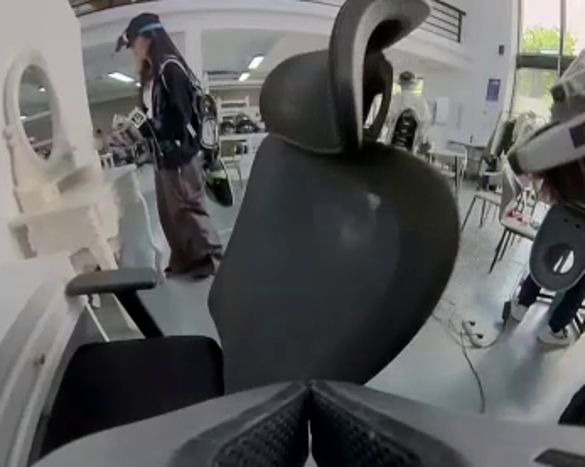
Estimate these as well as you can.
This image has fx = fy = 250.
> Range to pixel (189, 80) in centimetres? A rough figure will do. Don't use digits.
One hundred twenty-one centimetres
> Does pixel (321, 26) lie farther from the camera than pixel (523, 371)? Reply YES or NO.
YES
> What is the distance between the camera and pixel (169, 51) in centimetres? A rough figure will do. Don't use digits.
One hundred eleven centimetres
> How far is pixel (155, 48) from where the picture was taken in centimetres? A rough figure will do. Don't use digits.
One hundred seven centimetres
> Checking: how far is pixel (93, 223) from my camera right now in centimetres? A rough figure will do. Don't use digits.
One hundred one centimetres
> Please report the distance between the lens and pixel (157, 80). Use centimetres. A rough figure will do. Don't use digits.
One hundred thirteen centimetres
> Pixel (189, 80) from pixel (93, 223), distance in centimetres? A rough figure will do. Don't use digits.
Eighty-six centimetres
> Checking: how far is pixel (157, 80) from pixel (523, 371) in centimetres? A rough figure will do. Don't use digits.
Two hundred thirty-six centimetres
